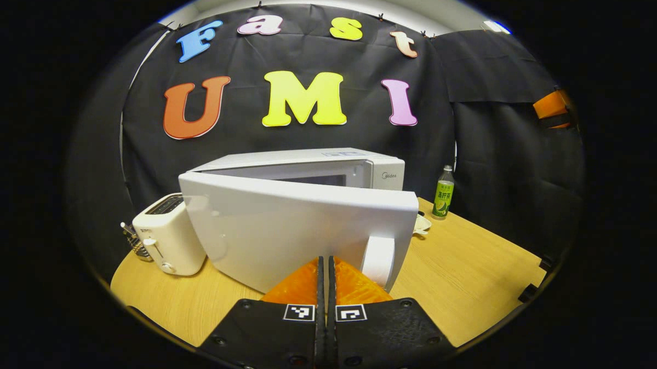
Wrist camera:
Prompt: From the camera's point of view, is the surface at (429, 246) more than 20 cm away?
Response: yes

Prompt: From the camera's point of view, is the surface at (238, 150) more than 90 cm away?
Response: no

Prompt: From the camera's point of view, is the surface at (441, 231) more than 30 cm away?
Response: yes

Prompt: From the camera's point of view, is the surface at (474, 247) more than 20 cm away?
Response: yes

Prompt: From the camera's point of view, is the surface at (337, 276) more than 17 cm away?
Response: no

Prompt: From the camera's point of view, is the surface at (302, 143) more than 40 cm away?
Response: yes

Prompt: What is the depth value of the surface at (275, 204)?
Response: 14.2 cm

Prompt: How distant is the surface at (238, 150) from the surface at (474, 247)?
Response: 82.7 cm

